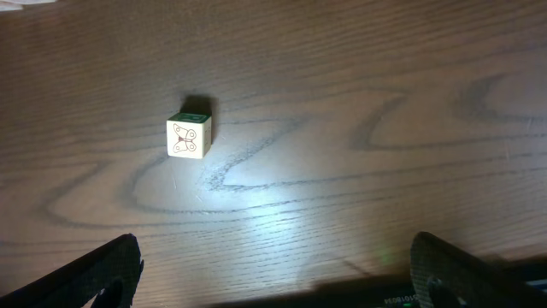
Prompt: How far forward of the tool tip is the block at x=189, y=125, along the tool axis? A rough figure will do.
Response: I'd say 0.14 metres.

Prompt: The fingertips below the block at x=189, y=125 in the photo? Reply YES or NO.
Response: YES.

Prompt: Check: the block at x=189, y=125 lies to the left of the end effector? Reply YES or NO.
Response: YES.

